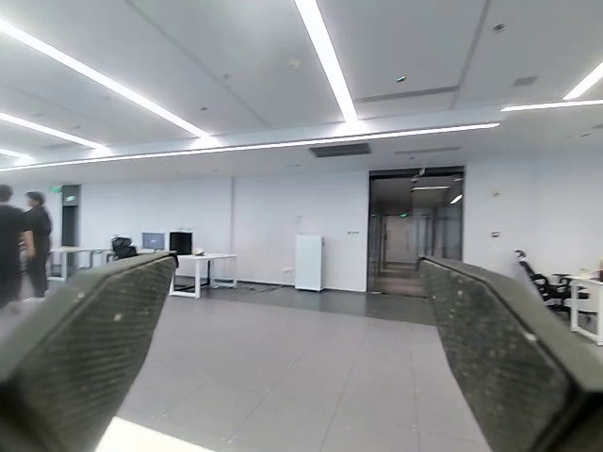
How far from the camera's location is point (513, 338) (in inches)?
2.13

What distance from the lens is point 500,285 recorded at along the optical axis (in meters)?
0.062

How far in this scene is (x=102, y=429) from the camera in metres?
0.062

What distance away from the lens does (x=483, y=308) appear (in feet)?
0.204

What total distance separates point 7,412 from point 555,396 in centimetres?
8.8

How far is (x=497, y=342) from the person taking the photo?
5.8 centimetres

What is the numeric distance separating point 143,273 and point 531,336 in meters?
0.086

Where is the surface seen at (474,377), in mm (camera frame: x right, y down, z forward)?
(40, 31, 66)

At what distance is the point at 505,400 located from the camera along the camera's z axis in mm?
56

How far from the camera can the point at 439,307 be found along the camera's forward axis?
0.269ft

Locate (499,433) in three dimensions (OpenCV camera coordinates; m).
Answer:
(0.040, 0.039, 0.057)

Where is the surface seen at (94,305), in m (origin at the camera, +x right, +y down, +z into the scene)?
(-0.042, 0.013, 0.059)

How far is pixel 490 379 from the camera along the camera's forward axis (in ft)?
0.198

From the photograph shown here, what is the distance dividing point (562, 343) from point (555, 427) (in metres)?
0.014

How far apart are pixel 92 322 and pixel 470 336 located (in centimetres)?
8.3

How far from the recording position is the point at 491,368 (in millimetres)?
60
